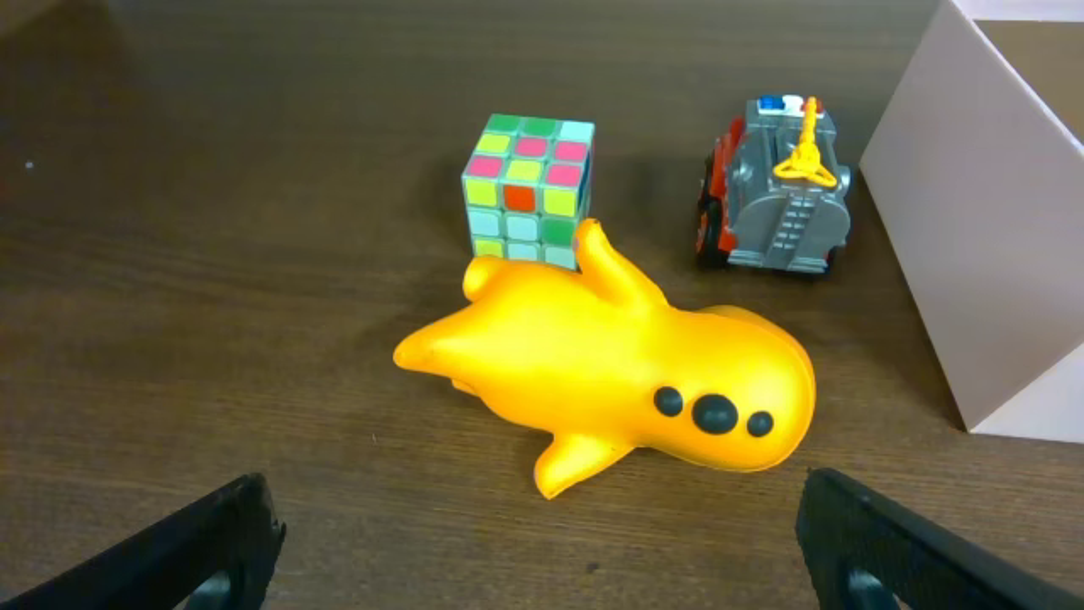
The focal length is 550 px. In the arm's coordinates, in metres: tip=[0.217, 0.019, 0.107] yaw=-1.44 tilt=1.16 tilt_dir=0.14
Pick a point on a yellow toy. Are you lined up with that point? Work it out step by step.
Yellow toy: at (619, 377)
Going straight down, the gripper lands: below the picture
Error right in the picture ≈ 0.025 m
Error up in the picture ≈ 0.067 m
Picture right, in the arm's axes = (cos(yaw), sin(yaw)) = (cos(-1.44), sin(-1.44)) = (0.130, -0.991)
Picture up, in the arm's axes = (-sin(yaw), cos(yaw)) = (0.991, 0.130)
Move = error right · picture right + error up · picture up = 0.025 · (0.130, -0.991) + 0.067 · (0.991, 0.130) = (0.070, -0.016) m
New position = tip + move = (0.217, 0.019) + (0.070, -0.016) = (0.287, 0.003) m
Distance to move = √(0.070² + (-0.016)²) = 0.072 m
Lined up (within 0.02 m)? 0.072 ≥ 0.02, so no
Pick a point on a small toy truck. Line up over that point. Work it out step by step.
Small toy truck: at (778, 187)
Going straight down, the gripper lands: below the picture
Error right in the picture ≈ 0.096 m
Error up in the picture ≈ 0.149 m
Picture right, in the arm's axes = (cos(yaw), sin(yaw)) = (cos(-1.44), sin(-1.44)) = (0.130, -0.991)
Picture up, in the arm's axes = (-sin(yaw), cos(yaw)) = (0.991, 0.130)
Move = error right · picture right + error up · picture up = 0.096 · (0.130, -0.991) + 0.149 · (0.991, 0.130) = (0.160, -0.076) m
New position = tip + move = (0.217, 0.019) + (0.160, -0.076) = (0.377, -0.057) m
Distance to move = √(0.160² + (-0.076)²) = 0.177 m
Lined up to begin with (within 0.02 m)? 0.177 ≥ 0.02, so no
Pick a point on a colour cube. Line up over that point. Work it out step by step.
Colour cube: at (529, 183)
Going straight down, the gripper lands: below the picture
Error right in the picture ≈ -0.008 m
Error up in the picture ≈ 0.169 m
Picture right, in the arm's axes = (cos(yaw), sin(yaw)) = (cos(-1.44), sin(-1.44)) = (0.130, -0.991)
Picture up, in the arm's axes = (-sin(yaw), cos(yaw)) = (0.991, 0.130)
Move = error right · picture right + error up · picture up = -0.008 · (0.130, -0.991) + 0.169 · (0.991, 0.130) = (0.166, 0.030) m
New position = tip + move = (0.217, 0.019) + (0.166, 0.030) = (0.383, 0.049) m
Distance to move = √(0.166² + 0.030²) = 0.169 m
Lined up to begin with (within 0.02 m)? 0.169 ≥ 0.02, so no
